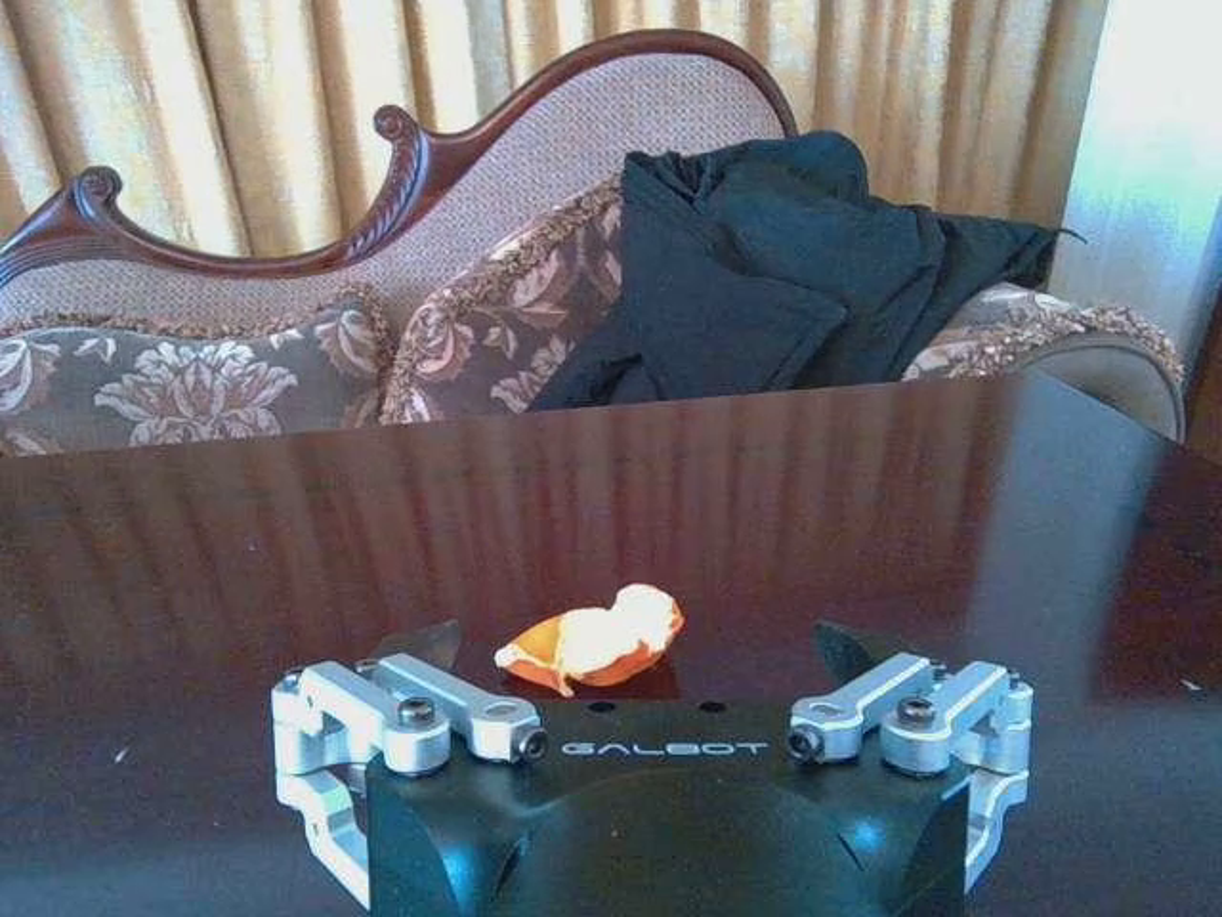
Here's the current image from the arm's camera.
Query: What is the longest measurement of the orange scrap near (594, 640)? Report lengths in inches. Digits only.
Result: 2
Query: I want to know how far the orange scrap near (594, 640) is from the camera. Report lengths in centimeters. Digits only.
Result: 22
